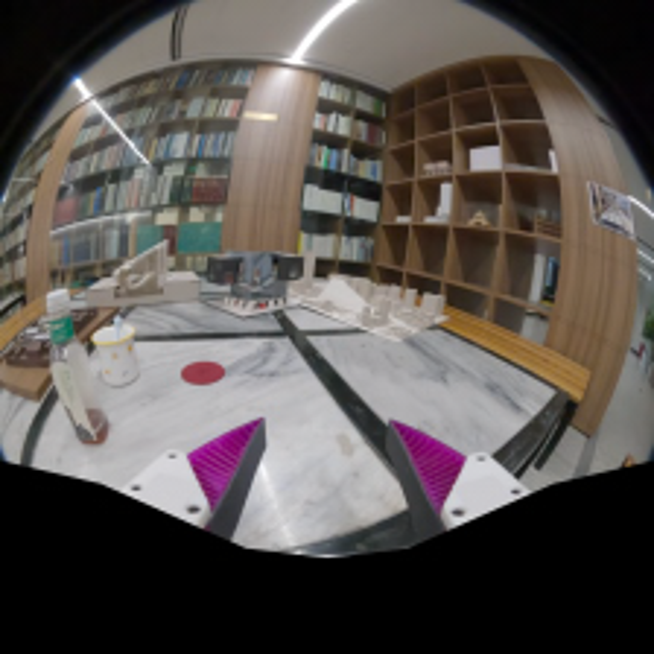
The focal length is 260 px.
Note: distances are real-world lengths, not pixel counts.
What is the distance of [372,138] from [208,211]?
2011 mm

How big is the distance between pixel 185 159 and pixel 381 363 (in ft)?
8.344

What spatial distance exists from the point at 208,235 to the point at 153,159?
1.085 meters

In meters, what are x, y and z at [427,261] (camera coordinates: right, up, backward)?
(1.071, 0.693, -2.526)

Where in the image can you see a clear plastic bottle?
[77, 389]

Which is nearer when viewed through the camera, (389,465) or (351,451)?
(389,465)

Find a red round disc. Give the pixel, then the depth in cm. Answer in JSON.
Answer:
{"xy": [202, 372], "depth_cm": 45.4}

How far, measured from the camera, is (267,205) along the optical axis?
2210 mm

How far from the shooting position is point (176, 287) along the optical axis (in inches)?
35.07

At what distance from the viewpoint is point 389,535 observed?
0.607 feet

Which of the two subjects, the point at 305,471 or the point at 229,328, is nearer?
the point at 305,471

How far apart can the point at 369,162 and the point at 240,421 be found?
9.859 feet

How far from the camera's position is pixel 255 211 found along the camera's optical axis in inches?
86.16

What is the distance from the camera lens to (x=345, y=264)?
3101mm

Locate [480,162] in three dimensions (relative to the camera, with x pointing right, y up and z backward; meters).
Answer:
(1.292, 1.387, -1.507)

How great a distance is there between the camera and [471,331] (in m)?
1.235

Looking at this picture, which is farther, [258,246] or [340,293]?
[258,246]

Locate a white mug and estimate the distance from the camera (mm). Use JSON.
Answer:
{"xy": [115, 354], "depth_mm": 322}

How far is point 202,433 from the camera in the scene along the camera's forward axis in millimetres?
301

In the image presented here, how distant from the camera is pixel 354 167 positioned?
8.050 ft
